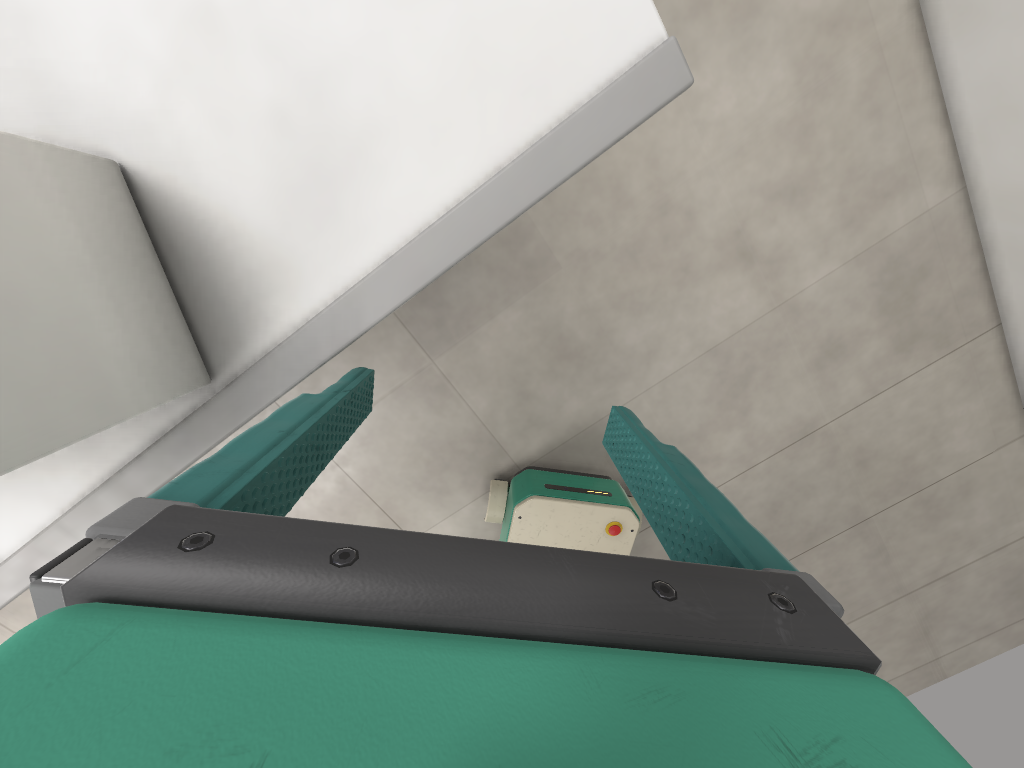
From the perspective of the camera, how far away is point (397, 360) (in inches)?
42.80

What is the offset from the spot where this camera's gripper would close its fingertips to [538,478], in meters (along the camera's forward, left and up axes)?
(0.876, -0.086, -0.258)

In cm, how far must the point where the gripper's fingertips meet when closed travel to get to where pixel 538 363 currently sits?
90.9

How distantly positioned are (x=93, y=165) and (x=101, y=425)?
0.102 m

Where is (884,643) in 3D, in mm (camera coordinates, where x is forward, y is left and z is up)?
(1552, -1529, -1066)

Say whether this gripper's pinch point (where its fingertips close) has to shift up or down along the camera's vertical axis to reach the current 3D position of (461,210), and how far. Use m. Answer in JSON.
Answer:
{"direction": "up", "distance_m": 0.090}

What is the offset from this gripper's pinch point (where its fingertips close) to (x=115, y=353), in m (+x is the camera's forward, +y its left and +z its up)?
(-0.063, 0.142, 0.025)

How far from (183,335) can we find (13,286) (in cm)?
6.0

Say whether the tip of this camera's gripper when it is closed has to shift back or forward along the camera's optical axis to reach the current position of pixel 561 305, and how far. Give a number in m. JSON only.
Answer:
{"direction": "forward", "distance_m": 0.852}

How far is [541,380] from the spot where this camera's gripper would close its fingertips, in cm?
92.4

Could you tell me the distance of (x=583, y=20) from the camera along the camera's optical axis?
15.1cm

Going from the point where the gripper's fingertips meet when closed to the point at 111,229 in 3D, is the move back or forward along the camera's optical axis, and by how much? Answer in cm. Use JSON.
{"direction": "back", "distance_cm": 5.7}

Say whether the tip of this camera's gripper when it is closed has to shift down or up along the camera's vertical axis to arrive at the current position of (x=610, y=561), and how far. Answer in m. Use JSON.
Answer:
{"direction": "down", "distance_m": 0.022}

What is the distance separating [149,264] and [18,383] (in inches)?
2.86

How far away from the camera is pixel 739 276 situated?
3.467ft

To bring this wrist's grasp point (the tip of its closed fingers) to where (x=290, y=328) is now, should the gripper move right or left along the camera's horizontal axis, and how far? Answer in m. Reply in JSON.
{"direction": "left", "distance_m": 0.097}

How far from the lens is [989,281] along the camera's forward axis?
109.4cm

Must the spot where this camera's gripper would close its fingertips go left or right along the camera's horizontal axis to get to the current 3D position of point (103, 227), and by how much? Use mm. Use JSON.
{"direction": "left", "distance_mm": 150}

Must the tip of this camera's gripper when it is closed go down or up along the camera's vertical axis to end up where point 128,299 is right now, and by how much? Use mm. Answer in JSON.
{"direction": "up", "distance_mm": 47}

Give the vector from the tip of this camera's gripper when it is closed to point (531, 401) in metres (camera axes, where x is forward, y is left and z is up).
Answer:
(0.938, -0.069, -0.040)
